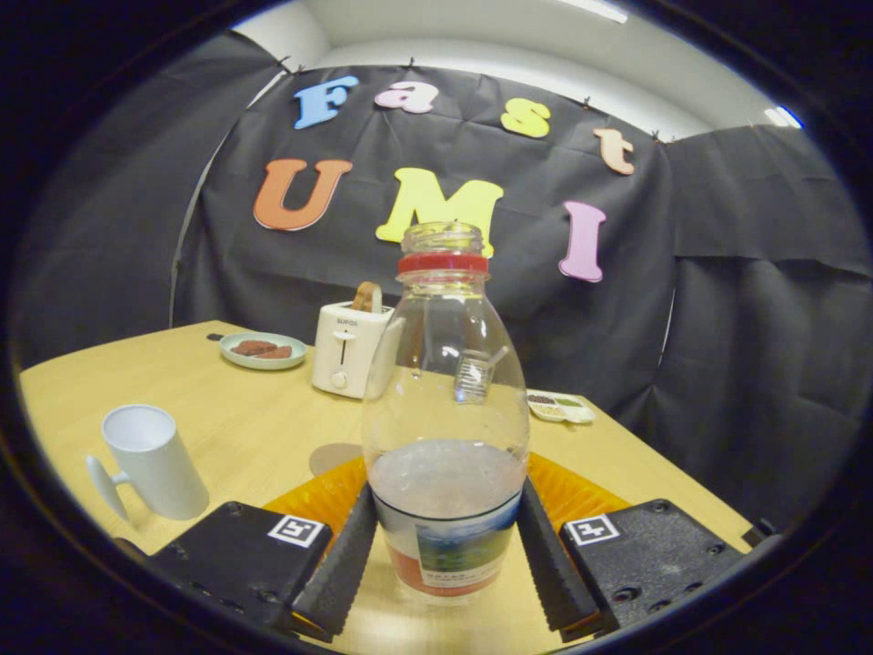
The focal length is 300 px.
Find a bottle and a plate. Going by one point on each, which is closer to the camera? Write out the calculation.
Bottle: pixel (447, 419), depth ~ 8.8 cm
Plate: pixel (269, 365), depth ~ 48.6 cm
Compare the depths: 8.8 < 48.6
Closer to the camera: bottle
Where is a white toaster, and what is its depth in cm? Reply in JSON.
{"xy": [350, 328], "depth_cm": 45.9}
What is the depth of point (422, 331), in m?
0.094
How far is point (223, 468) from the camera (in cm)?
20.1
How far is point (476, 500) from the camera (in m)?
0.086
